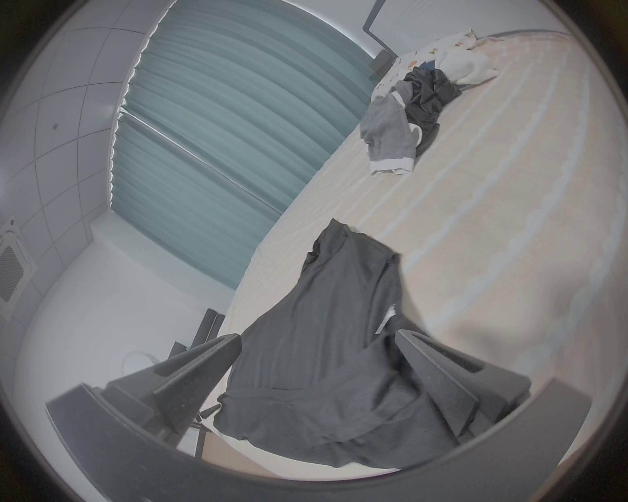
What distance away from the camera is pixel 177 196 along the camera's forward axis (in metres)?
1.582

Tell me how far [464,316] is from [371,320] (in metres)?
0.101

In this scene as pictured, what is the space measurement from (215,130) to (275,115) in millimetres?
571

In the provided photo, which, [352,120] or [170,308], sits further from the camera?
[170,308]

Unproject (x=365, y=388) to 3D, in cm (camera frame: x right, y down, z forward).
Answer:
(5.3, 14.0, 14.0)

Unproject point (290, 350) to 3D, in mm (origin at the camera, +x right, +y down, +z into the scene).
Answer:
(-43, 185, 286)

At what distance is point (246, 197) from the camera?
1.640 meters

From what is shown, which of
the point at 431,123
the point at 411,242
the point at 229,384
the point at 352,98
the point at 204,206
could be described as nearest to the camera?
the point at 411,242

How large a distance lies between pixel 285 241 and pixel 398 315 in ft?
2.160

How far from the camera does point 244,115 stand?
112.0 cm

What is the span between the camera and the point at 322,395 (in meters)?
0.176

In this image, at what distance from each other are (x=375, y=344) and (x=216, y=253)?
239.7cm

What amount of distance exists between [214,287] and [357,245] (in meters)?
2.768

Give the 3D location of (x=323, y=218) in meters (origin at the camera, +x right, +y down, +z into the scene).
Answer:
(0.032, -0.100, 0.517)

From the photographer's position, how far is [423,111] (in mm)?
274

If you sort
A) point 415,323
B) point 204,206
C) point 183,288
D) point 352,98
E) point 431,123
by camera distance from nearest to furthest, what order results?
point 415,323, point 431,123, point 352,98, point 204,206, point 183,288

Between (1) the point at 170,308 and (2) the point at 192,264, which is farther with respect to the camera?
(2) the point at 192,264

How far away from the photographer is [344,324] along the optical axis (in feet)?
0.718

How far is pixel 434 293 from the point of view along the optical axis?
143 millimetres

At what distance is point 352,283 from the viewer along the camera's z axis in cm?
25.0

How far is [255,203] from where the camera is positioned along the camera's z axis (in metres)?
1.683

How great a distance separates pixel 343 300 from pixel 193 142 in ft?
6.215

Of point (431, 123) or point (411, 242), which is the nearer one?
point (411, 242)
